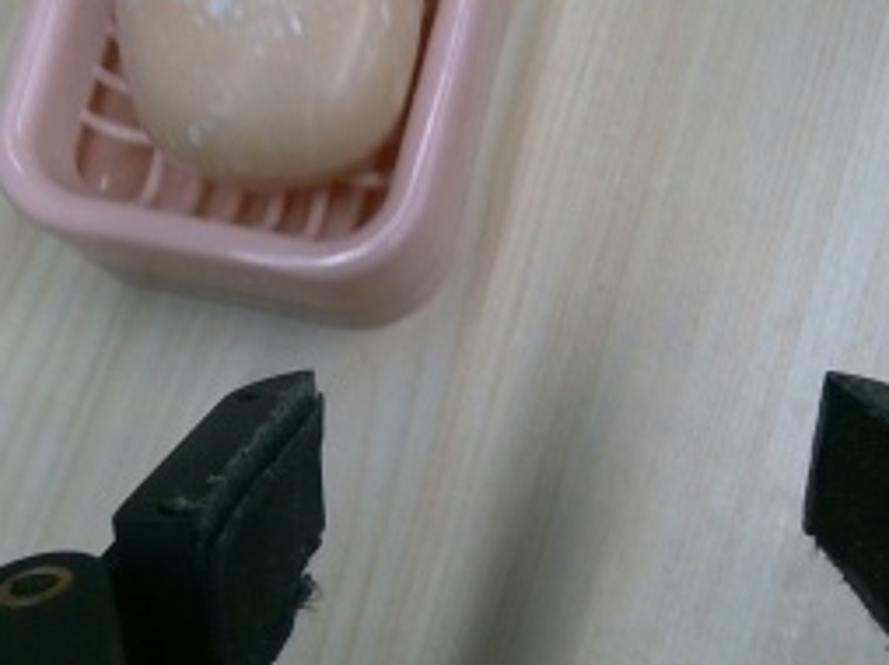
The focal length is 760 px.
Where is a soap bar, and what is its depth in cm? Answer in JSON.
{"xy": [267, 36], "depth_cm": 13.0}
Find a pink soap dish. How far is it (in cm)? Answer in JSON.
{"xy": [334, 250], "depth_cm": 13.6}
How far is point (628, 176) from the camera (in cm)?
17.1
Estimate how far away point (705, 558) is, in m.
0.158
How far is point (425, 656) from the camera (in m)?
0.156
